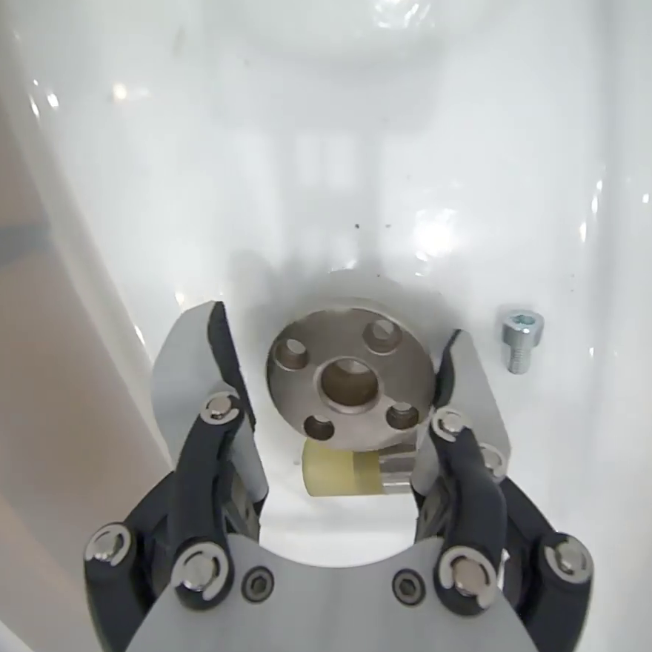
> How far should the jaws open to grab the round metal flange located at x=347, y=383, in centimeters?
5.6 centimeters
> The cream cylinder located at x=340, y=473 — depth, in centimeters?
14.0 centimeters
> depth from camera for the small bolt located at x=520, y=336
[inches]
4.5 inches
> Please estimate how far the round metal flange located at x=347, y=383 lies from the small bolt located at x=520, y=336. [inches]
2.3 inches
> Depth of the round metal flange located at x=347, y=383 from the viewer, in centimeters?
12.4 centimeters
